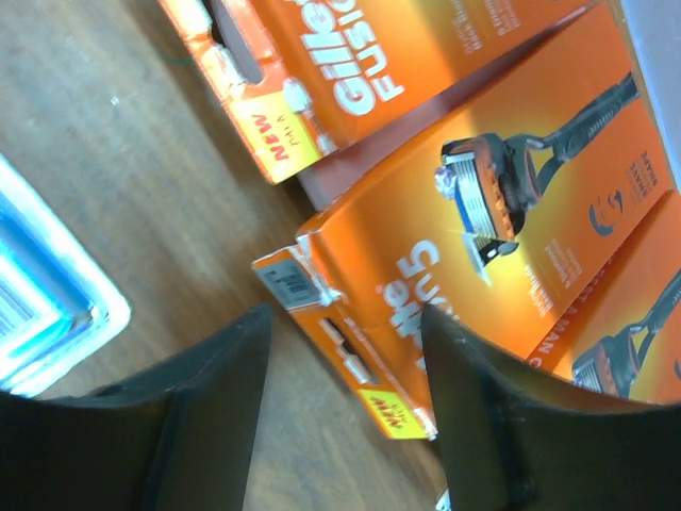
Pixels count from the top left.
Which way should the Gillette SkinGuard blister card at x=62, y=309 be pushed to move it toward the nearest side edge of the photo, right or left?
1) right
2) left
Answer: 2
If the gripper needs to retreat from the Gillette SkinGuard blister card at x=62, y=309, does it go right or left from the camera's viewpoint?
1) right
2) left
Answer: 1
